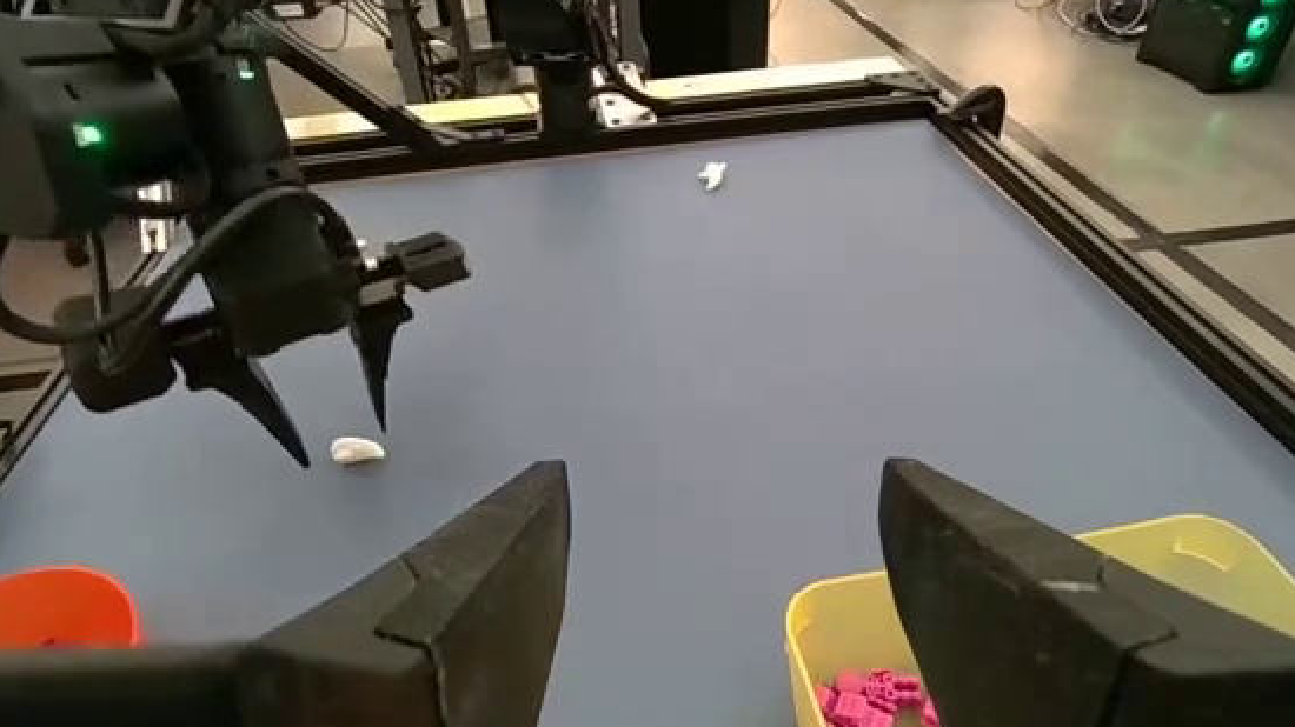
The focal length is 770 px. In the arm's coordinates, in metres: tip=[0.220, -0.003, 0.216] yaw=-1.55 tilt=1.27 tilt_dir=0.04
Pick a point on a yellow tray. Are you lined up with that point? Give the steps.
Yellow tray: at (1192, 551)
Where the gripper would land if it went straight down: below the picture
Gap right in the picture ≈ 0.196 m
Gap up in the picture ≈ 0.122 m
Picture right, in the arm's axes = (cos(yaw), sin(yaw)) = (cos(-1.55), sin(-1.55)) = (0.021, -1.000)
Picture up, in the arm's axes = (-sin(yaw), cos(yaw)) = (1.000, 0.021)
Move = gap right × picture right + gap up × picture up = 0.196 × (0.021, -1.000) + 0.122 × (1.000, 0.021) = (0.126, -0.193) m
Target = tip + move = (0.220, -0.003) + (0.126, -0.193) = (0.346, -0.196) m
Length of the move = √(0.126² + (-0.193)²) = 0.230 m
Lined up (within 0.02 m)? 0.230 ≥ 0.02, so no
